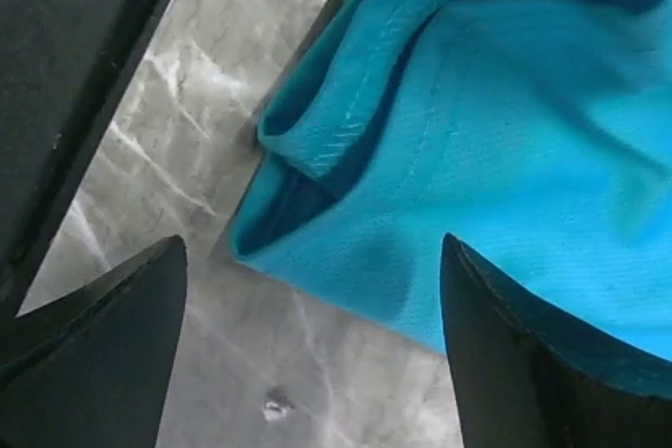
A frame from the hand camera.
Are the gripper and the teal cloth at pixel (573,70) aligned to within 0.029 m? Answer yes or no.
No.
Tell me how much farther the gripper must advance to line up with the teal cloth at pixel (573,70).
0.028 m.
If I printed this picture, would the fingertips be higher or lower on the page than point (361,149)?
Lower.
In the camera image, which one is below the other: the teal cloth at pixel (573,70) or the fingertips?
The fingertips.
